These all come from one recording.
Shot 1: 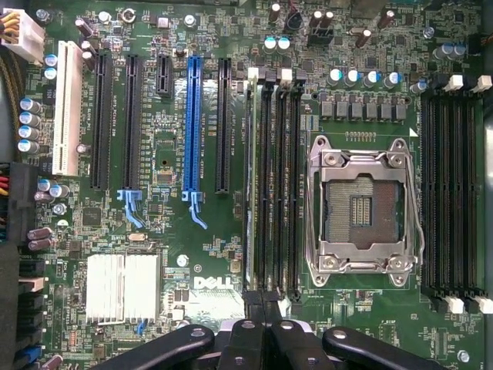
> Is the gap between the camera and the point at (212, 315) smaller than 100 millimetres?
no
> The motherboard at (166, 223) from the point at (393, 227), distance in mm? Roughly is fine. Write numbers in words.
one hundred fifty-seven millimetres
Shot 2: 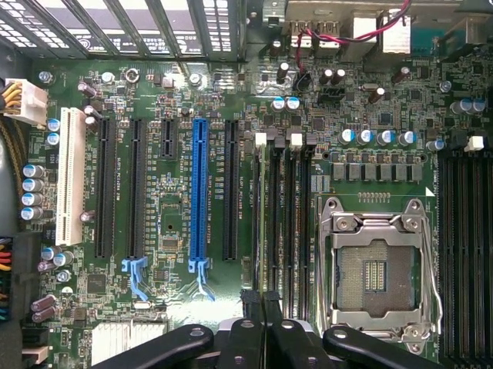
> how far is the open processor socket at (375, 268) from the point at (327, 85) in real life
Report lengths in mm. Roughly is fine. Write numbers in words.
one hundred twenty-six millimetres
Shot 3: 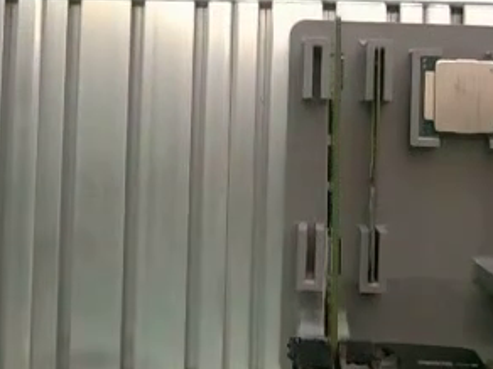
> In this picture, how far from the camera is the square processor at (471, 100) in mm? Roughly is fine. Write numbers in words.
three hundred seventy-nine millimetres
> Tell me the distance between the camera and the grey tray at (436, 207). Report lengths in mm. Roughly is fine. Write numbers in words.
three hundred ninety-eight millimetres
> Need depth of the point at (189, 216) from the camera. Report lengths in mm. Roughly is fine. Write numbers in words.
four hundred eighteen millimetres
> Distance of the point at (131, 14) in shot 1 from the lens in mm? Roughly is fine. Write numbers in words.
two hundred ten millimetres
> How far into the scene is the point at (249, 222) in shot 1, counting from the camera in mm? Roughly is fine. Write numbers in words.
two hundred two millimetres
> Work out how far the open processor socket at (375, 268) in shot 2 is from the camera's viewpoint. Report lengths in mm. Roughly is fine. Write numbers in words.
one hundred ninety-nine millimetres
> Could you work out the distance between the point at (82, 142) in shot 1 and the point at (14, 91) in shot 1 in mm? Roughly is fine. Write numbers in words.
fifty-four millimetres
